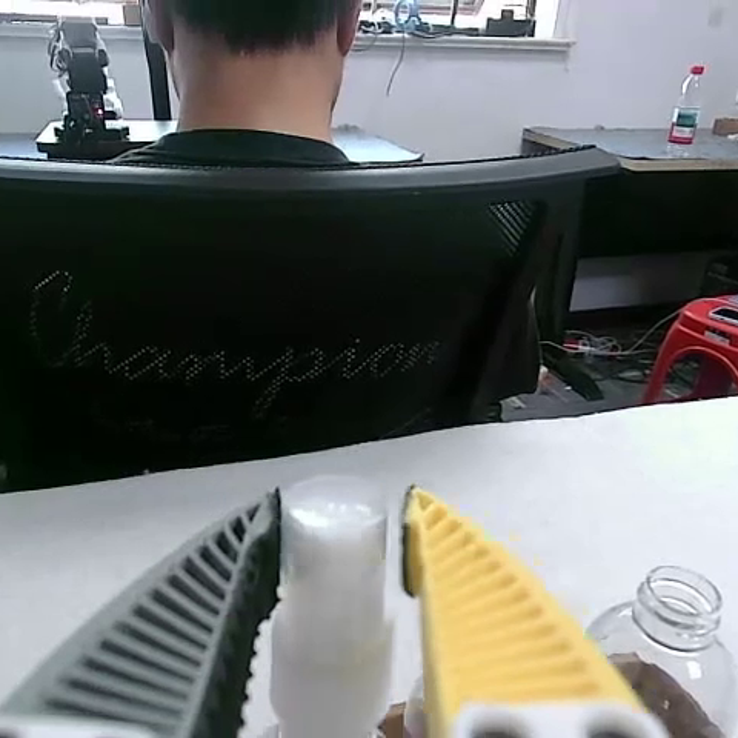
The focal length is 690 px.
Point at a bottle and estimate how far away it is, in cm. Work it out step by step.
Location: (691, 103)
Edges: (680, 143), (696, 65)
Span in pixels = sqrt((696 - 680)^2 + (143 - 65)^2) = 80 px
Physical span: about 21.2 cm
Distance = focal length * physical span / span in pixels = 690 * 21.2 / 80 = 182.8 cm
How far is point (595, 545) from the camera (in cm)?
35.8
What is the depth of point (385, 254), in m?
0.453
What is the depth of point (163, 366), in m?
0.492
